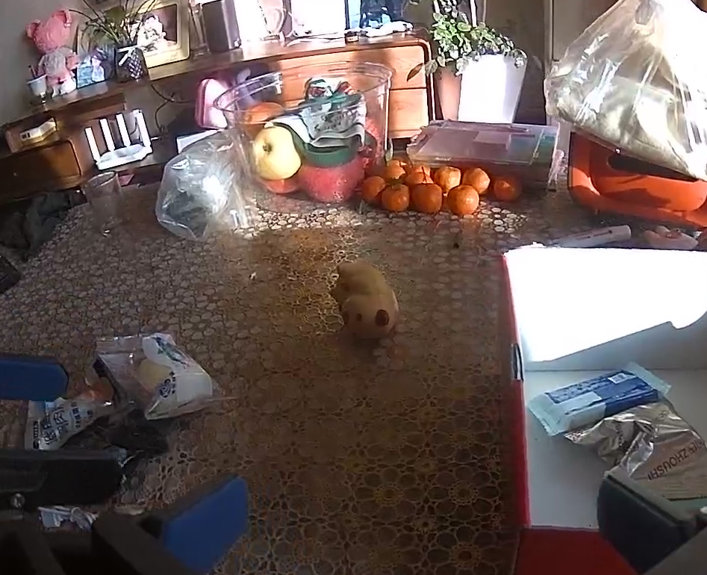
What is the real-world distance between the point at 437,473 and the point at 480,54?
5.139ft

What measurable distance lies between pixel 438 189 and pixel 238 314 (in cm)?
27.3

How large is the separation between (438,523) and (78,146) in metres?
2.158

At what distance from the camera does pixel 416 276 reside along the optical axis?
1.792 feet

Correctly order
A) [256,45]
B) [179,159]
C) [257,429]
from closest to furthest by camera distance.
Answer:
[257,429] → [179,159] → [256,45]

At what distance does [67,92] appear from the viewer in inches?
81.71

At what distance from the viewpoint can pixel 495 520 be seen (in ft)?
1.031

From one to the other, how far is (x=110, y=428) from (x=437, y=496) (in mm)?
253

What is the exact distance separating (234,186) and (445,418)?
43.4cm

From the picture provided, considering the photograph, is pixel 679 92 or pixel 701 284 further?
pixel 679 92

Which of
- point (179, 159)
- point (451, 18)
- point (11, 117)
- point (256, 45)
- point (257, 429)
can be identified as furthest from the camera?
point (11, 117)

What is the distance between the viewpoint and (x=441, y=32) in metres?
1.628

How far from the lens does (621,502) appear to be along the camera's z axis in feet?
0.340

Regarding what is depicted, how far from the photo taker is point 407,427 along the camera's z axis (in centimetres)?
39.0

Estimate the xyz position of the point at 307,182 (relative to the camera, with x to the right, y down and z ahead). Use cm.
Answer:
(-5.8, -13.0, 68.4)

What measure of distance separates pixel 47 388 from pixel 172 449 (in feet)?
0.748

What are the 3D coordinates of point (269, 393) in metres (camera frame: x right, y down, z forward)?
(-0.068, 0.084, 0.441)

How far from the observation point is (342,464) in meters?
0.372

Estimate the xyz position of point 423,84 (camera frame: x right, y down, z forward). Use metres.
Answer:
(0.212, -0.666, 1.722)

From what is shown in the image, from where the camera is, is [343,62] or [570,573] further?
[343,62]

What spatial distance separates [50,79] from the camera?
2.036 meters

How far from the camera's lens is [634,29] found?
45.1 cm

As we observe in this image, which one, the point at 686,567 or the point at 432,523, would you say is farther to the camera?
the point at 432,523
